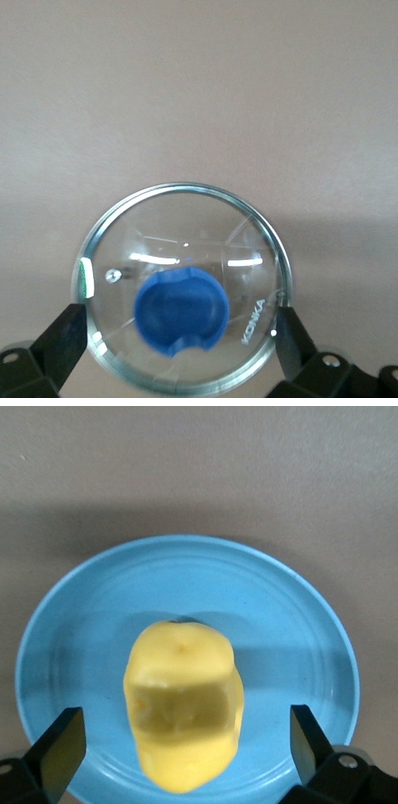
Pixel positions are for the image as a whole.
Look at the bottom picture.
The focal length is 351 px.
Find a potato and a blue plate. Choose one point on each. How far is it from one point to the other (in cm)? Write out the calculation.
Potato: pixel (184, 704), depth ≈ 17.9 cm
Blue plate: pixel (280, 615), depth ≈ 21.0 cm
Gap in the image plane ≈ 7.0 cm
Depth gap = 21.0 - 17.9 = 3.1 cm
Distance = √(gap in the image plane² + depth gap²) = √(7.0² + 3.1²) = 7.7 cm
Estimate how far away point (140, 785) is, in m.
0.246
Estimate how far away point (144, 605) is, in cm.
21.4
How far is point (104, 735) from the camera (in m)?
0.238
